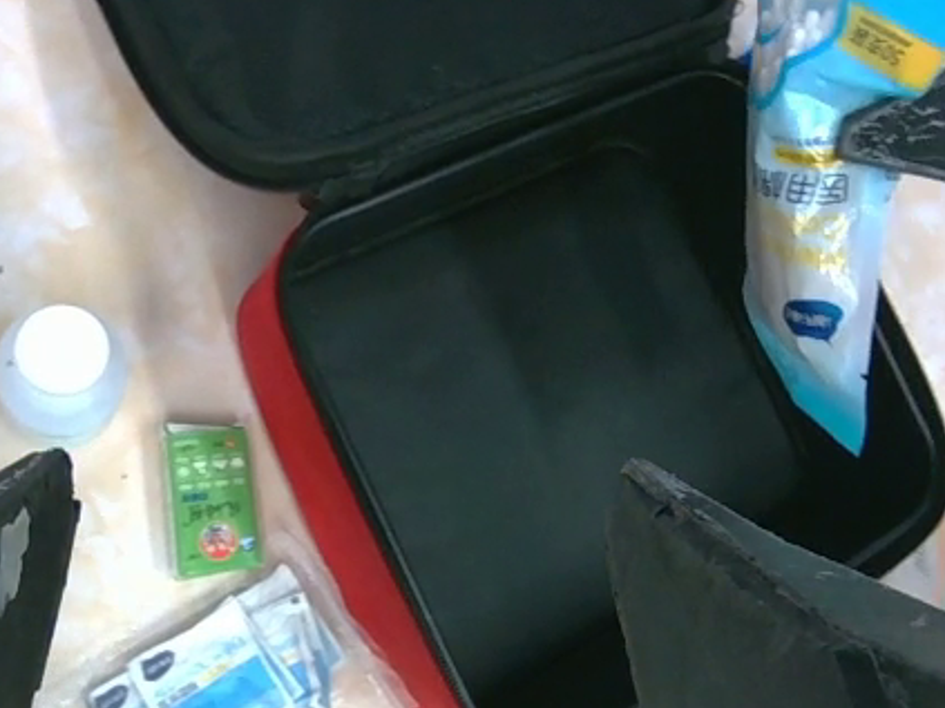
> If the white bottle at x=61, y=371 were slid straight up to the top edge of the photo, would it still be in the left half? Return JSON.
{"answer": "yes"}
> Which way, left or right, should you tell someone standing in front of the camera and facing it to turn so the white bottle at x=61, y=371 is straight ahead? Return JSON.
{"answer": "right"}
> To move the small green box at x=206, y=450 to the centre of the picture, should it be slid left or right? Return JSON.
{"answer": "right"}
